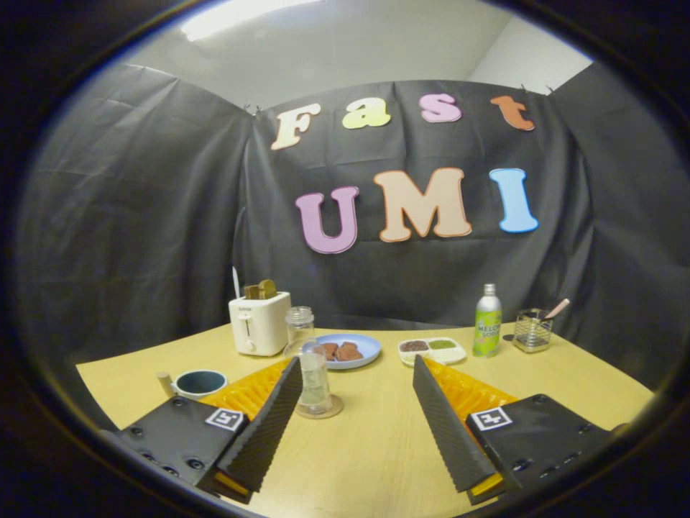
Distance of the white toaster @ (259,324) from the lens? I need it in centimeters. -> 54.0
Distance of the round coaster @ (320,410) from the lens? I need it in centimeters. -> 29.7
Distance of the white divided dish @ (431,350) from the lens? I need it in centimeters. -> 48.7
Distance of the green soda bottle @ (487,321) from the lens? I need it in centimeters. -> 41.1
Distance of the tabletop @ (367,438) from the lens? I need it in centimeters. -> 23.5
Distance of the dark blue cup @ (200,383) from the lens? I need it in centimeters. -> 25.8
